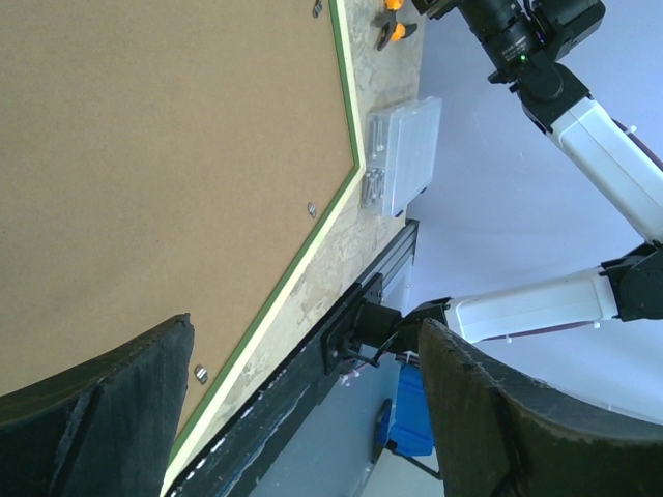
- For point (274, 31) and point (122, 40), whose distance to the camera is larger?
- Point (274, 31) is further away.
- So which is further, point (143, 381) or point (370, 466)?
- Point (370, 466) is the farther one.
- What's the spatial distance between point (458, 291) and point (370, 466)?
- Straight line: 46 centimeters.
